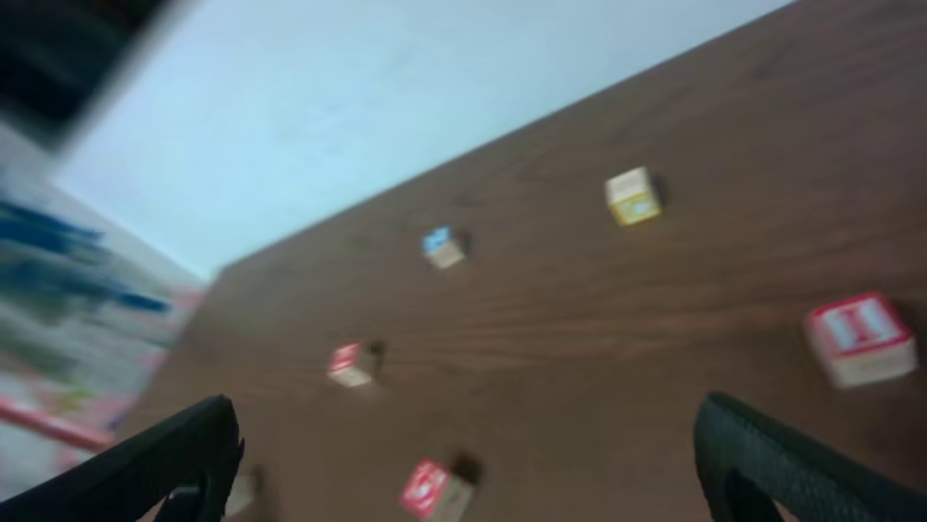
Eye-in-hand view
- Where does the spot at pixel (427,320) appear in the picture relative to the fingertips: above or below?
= above
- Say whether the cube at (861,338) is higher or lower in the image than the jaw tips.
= higher
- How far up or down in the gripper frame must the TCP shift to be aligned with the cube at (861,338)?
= 0.054 m down
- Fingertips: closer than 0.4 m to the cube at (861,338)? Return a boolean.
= true
